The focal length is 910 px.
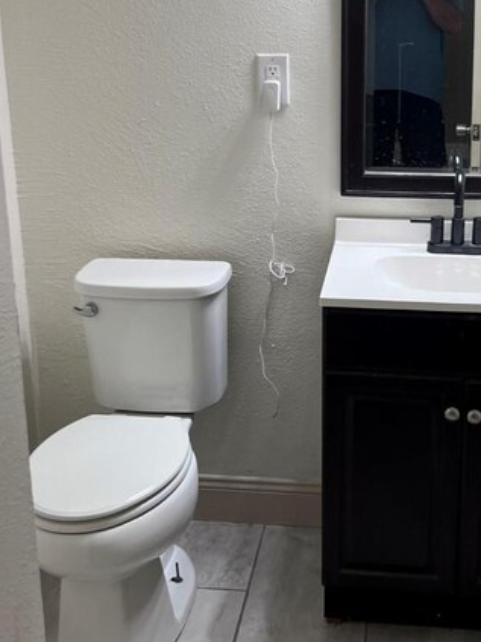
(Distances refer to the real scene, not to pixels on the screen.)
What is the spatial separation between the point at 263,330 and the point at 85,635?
0.86m

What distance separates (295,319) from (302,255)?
18 cm

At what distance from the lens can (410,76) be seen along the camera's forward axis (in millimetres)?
2157

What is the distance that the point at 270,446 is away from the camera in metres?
2.57

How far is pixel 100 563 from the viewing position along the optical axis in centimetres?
189

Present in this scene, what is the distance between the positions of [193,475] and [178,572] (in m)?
0.33

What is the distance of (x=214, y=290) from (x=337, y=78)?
0.61 meters

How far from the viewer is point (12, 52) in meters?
2.33

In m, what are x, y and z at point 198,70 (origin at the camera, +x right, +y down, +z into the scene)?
(-0.11, -0.63, 2.26)

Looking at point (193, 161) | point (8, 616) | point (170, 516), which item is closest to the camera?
point (8, 616)

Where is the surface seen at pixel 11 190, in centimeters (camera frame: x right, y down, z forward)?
(-60, -35, 244)

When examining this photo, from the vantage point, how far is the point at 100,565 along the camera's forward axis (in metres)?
1.89

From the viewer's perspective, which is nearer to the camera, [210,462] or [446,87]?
[446,87]

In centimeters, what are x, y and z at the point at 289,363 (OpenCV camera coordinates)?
(13, 11, 248)

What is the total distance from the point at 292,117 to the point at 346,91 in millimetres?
155

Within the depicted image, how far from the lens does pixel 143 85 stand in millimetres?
2294

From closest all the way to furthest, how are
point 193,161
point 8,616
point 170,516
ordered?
1. point 8,616
2. point 170,516
3. point 193,161

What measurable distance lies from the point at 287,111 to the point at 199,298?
52 centimetres

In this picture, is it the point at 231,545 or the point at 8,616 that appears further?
the point at 231,545

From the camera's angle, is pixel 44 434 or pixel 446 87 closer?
pixel 446 87

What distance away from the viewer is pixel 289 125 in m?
2.26

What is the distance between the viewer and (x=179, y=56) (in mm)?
2253

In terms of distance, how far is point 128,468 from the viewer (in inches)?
78.6
